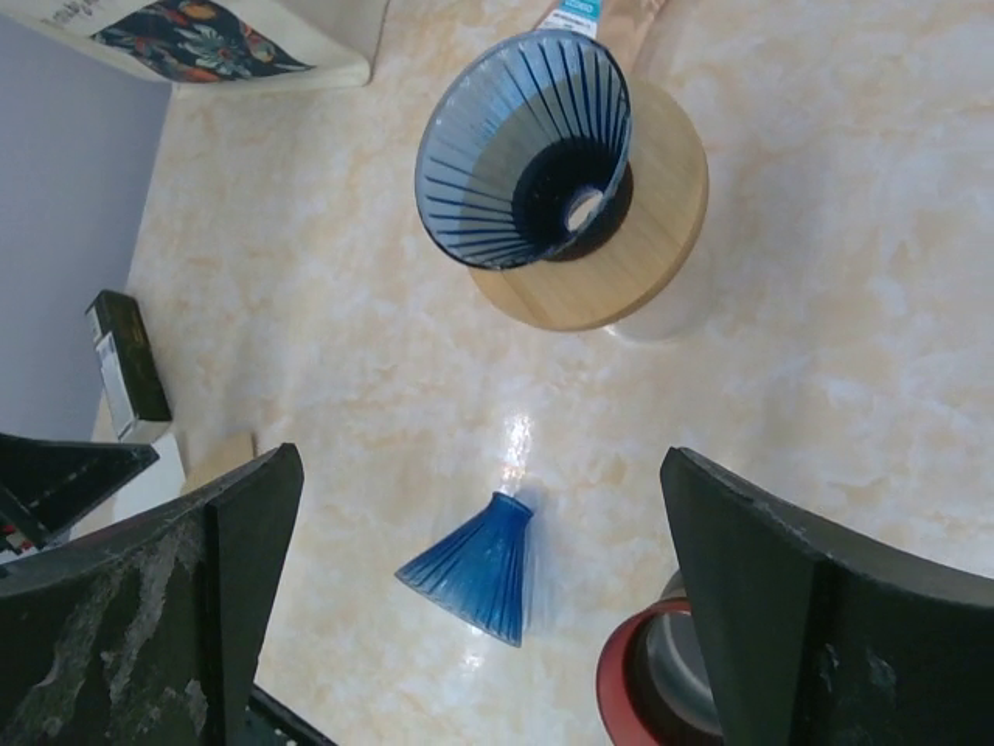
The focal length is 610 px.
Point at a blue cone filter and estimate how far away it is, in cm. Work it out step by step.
Location: (471, 574)
Endpoints: (455, 613), (520, 502)
Size in pixels = sqrt((520 - 455)^2 + (613 - 502)^2) = 129 px
True size ≈ 8.1 cm
Distance = focal length * true size / size in pixels = 610 * 8.1 / 129 = 38.3 cm
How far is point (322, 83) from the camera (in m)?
0.595
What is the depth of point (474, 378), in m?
0.466
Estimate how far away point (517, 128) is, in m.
0.269
